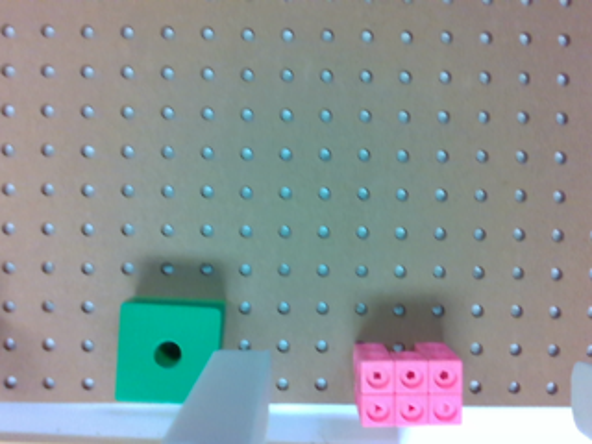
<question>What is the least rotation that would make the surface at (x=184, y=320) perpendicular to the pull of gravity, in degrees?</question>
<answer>1°.</answer>
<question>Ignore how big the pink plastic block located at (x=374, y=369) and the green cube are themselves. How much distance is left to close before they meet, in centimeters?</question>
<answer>8.0 cm.</answer>
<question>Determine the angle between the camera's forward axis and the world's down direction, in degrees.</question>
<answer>3°.</answer>
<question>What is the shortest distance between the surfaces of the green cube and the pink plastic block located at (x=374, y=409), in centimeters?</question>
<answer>8.7 cm.</answer>
